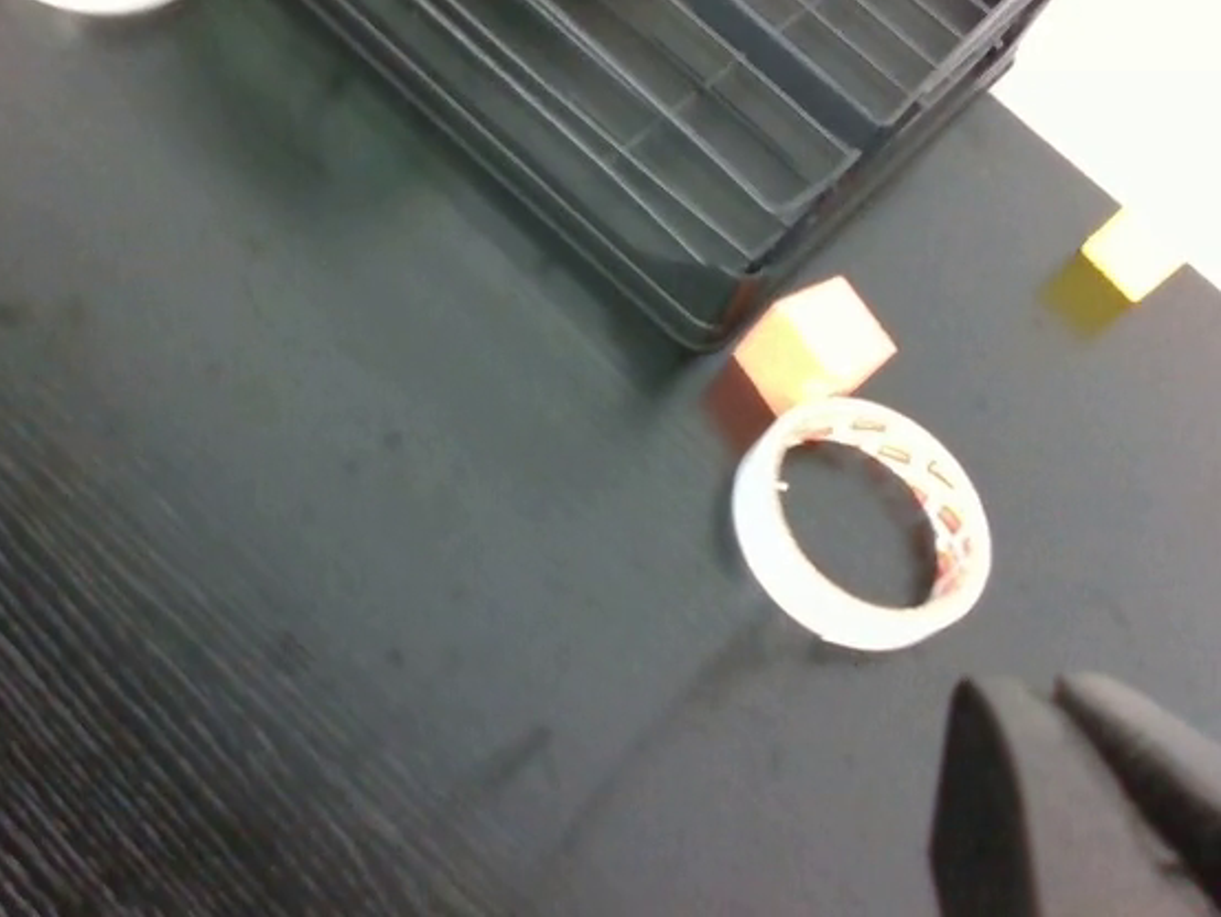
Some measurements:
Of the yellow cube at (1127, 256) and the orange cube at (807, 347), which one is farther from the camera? The yellow cube, by depth.
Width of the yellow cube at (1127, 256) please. 3.7 cm or so.
